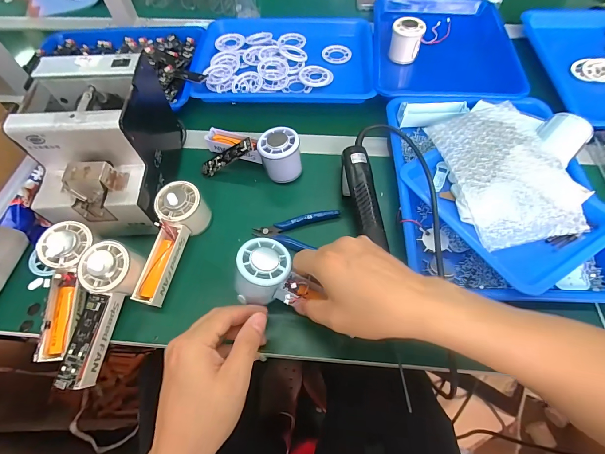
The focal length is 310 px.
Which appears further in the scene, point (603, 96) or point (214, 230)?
point (603, 96)

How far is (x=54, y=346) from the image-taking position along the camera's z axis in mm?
334

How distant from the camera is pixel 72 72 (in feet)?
1.192

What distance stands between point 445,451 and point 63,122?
61.7cm

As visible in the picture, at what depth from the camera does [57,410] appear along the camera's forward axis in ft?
3.226

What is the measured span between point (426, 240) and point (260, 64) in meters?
0.437

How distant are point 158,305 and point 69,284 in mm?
103

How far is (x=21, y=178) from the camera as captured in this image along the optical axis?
1.207 ft

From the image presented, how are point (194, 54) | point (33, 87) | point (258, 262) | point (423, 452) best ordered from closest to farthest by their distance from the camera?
point (258, 262) < point (33, 87) < point (423, 452) < point (194, 54)

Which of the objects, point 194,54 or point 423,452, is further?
point 194,54

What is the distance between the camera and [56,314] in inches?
13.47

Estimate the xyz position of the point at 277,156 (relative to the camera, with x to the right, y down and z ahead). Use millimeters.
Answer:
(-33, -95, 418)

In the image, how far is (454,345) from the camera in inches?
9.88

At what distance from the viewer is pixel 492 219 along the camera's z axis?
1.247 ft

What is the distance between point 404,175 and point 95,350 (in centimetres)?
42.5

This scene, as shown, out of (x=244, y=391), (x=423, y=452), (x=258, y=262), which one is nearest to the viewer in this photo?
(x=244, y=391)

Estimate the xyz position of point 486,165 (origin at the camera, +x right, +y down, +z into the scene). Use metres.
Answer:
(0.238, -0.079, 0.404)

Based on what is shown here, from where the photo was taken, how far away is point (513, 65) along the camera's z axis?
539 millimetres

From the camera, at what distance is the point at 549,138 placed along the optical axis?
415 millimetres

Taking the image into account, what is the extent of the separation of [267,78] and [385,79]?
0.237 m

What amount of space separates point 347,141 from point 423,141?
0.399ft

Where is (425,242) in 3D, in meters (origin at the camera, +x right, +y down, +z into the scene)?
(0.157, 0.020, 0.398)

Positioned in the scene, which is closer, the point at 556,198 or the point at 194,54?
the point at 556,198
